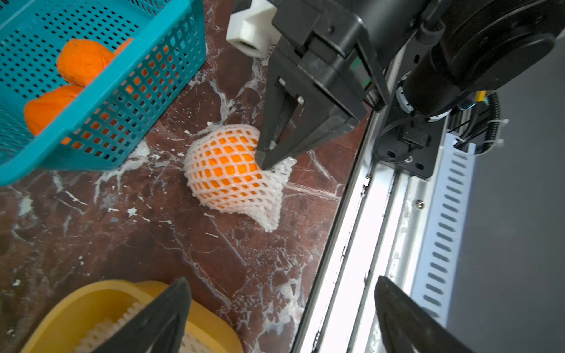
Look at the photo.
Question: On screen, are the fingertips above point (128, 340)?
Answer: yes

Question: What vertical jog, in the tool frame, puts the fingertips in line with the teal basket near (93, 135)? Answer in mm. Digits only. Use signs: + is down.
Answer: -38

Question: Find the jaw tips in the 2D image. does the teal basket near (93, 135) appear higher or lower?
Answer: higher

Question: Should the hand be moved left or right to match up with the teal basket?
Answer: left

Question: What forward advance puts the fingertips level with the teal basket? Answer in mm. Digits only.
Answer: 112

